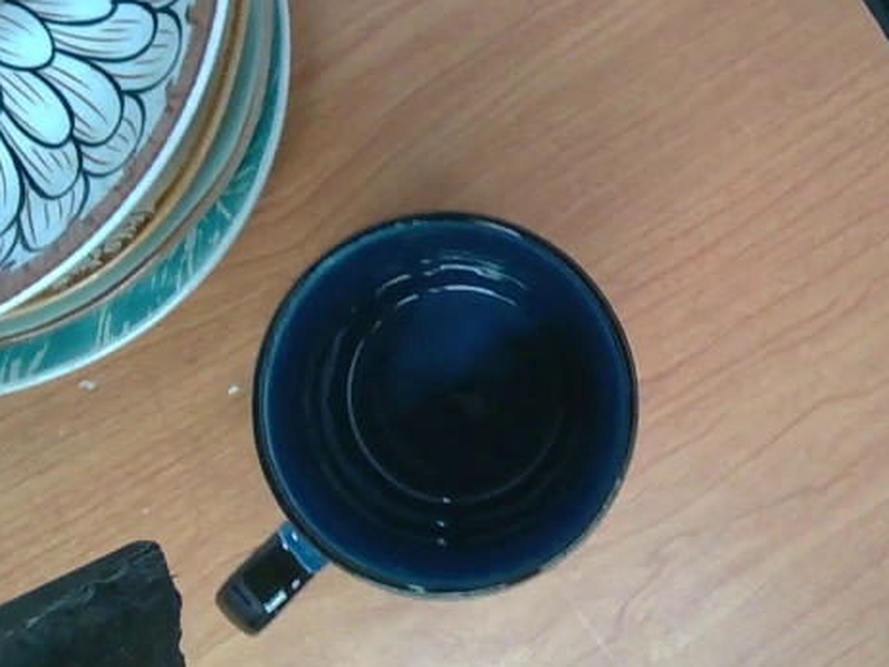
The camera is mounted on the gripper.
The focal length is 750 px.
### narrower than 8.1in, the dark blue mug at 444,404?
Yes

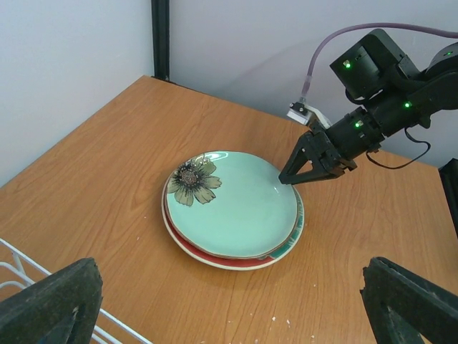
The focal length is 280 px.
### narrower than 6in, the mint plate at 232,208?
No

